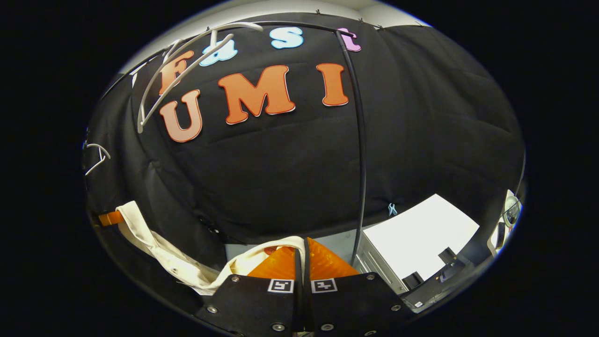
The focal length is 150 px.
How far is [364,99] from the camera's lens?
0.752 meters

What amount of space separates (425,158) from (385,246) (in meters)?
1.043

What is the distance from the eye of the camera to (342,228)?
1.250 m

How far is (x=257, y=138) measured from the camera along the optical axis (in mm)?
797

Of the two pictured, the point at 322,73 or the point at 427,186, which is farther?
the point at 427,186

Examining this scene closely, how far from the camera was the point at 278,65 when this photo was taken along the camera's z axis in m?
0.610

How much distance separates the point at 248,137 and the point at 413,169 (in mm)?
1305

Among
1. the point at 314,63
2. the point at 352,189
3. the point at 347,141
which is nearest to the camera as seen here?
the point at 314,63

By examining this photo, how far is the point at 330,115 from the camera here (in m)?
0.796

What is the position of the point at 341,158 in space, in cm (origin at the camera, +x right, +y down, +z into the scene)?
(26.5, -10.1, 93.0)

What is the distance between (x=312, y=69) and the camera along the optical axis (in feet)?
2.138

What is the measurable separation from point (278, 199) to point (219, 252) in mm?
935

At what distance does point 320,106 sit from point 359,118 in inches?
19.71

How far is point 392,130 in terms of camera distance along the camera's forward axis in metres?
0.853

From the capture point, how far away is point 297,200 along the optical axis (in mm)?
1035

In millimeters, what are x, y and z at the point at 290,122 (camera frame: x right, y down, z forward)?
(-54, -314, 785)

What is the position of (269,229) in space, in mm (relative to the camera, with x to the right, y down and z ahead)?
(-262, 545, 1147)

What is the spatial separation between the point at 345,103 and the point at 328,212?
903mm

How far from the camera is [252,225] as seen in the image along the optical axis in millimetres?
1104

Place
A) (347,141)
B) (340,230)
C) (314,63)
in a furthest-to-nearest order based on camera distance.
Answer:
(340,230)
(347,141)
(314,63)

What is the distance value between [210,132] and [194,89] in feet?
1.096

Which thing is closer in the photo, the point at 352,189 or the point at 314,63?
the point at 314,63

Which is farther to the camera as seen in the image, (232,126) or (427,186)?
(427,186)
